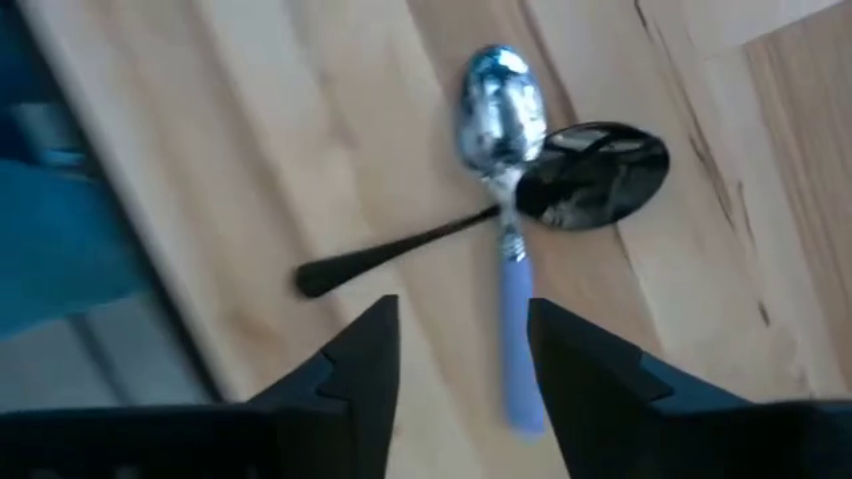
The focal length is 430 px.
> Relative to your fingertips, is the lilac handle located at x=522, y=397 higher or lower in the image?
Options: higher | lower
lower
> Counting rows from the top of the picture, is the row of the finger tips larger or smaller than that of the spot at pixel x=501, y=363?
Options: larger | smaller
smaller
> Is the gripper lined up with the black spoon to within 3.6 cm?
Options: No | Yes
No
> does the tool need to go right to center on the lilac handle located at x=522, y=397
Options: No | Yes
Yes
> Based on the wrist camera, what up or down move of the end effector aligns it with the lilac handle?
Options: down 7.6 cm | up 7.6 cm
down 7.6 cm
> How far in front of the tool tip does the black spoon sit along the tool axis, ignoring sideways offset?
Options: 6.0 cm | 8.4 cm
6.0 cm
